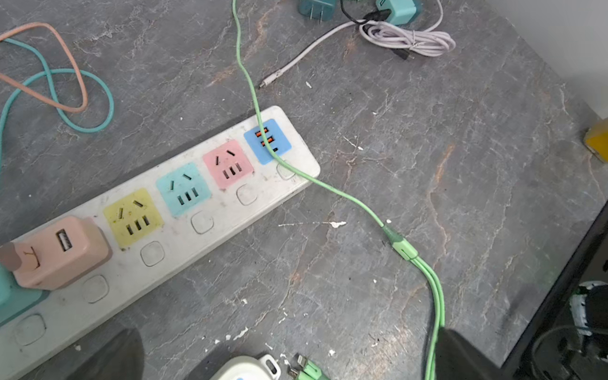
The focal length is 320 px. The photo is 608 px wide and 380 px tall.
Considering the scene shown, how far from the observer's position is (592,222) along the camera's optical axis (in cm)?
39.4

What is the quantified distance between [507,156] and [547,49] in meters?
0.24

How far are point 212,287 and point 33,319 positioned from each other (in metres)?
0.12

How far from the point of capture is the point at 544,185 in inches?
15.45

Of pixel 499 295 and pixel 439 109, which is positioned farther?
pixel 439 109

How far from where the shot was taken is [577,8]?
17.65 inches

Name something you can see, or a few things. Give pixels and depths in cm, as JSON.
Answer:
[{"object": "power strip", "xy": [114, 295], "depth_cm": 22.5}]

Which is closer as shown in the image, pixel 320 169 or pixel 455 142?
pixel 320 169

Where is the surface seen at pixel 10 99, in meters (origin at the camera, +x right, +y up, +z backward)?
(-0.266, 0.077, -0.267)

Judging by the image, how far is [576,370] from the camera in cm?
31.0

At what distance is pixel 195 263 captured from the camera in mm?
272

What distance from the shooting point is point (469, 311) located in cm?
32.4

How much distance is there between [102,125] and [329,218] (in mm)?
227

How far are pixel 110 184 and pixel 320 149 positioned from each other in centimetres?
20.1

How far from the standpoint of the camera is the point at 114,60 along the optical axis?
0.994ft

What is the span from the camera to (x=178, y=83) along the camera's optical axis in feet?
1.03

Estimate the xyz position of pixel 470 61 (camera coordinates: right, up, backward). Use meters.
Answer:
(0.224, 0.163, -0.426)
